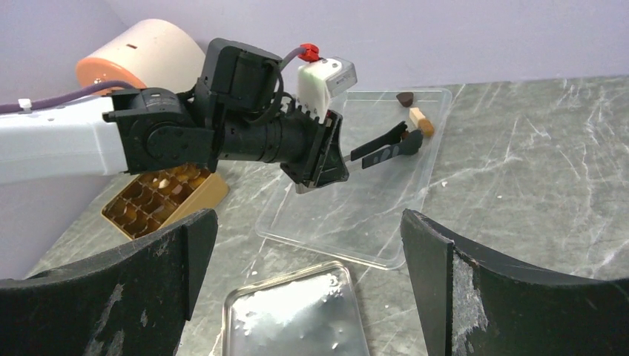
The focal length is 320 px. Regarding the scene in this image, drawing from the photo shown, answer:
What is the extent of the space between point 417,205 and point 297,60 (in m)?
0.430

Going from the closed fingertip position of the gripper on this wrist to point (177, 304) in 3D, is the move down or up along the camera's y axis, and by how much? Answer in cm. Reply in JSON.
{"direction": "down", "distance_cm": 2.5}

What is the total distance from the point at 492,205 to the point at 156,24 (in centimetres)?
72.6

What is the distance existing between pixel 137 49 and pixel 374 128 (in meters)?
0.487

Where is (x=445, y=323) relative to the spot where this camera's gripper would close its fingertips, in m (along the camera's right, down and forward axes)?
(0.043, 0.026, -0.053)

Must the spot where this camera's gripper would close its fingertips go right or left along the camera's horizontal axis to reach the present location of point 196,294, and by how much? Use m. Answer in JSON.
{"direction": "left", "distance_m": 0.043}

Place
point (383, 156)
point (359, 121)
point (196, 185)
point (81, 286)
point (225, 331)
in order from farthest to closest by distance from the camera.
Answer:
point (359, 121) → point (196, 185) → point (383, 156) → point (225, 331) → point (81, 286)

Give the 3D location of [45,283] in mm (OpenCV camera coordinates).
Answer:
(-52, 20, 60)

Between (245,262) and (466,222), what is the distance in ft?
1.081

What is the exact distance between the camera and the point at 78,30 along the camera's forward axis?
0.714 m

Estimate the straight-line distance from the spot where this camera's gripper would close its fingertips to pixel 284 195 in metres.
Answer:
0.427

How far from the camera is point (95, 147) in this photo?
0.865ft

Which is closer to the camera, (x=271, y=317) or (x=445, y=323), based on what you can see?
(x=445, y=323)

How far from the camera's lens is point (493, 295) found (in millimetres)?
70

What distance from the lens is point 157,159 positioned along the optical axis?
0.289 metres

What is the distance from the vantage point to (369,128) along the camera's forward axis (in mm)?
621

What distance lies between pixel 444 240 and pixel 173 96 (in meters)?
0.295

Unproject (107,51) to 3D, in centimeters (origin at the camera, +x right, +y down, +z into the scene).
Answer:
(-41.0, -24.1, 61.4)

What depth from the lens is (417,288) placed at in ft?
0.407

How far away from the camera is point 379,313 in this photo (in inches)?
15.42

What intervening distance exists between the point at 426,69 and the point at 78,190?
0.811 m

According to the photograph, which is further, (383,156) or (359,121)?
(359,121)

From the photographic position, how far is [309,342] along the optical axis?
393 mm

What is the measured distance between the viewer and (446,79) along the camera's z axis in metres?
0.636

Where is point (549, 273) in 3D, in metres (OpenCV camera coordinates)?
(0.052, 0.022, 0.072)

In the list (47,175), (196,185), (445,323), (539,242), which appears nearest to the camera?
(445,323)

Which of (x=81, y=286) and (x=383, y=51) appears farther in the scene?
(x=383, y=51)
